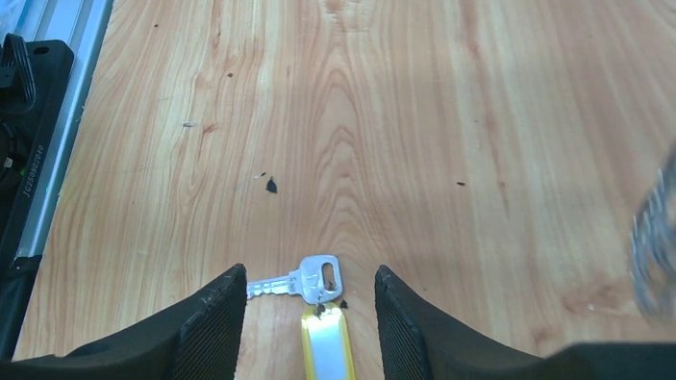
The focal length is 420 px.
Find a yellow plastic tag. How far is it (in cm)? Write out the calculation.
Pixel: (325, 338)
Edges: (304, 361), (350, 353)
Size in pixels = √((350 − 304)² + (361 − 353)²) = 47 px
Physical size ≈ 2.1 cm
Depth = focal length × physical size ÷ size in pixels = 420 × 2.1 ÷ 47 = 18.8 cm
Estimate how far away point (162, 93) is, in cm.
26.3
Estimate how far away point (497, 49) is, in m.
0.25
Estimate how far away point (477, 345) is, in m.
0.08
